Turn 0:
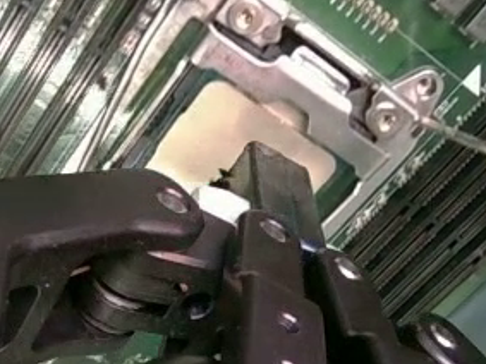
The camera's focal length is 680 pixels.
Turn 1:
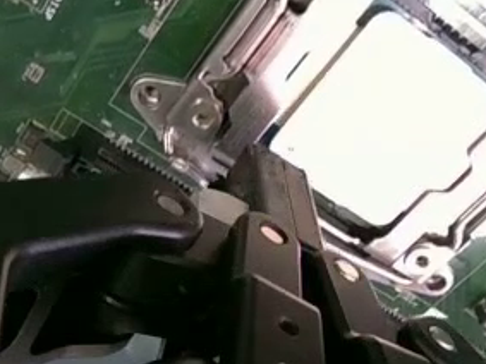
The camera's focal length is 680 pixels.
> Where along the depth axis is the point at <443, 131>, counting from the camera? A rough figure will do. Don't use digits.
six inches
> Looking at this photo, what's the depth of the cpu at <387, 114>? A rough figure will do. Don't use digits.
six inches
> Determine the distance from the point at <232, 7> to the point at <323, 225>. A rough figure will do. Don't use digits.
two inches
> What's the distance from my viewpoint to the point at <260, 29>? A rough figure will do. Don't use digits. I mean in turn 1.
six inches
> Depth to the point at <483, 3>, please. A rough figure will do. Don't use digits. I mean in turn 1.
six inches
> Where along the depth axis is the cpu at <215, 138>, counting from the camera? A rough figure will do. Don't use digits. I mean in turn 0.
seven inches
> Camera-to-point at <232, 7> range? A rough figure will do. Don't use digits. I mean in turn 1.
six inches
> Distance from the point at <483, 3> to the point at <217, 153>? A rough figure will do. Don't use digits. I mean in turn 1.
three inches
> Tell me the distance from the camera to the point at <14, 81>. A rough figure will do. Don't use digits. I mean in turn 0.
seven inches
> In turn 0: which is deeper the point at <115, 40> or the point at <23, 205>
the point at <115, 40>
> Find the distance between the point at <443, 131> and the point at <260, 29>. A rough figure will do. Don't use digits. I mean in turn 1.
two inches
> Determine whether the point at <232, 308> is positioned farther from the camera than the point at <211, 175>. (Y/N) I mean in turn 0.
N
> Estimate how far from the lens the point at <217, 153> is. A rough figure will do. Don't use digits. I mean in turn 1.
seven inches
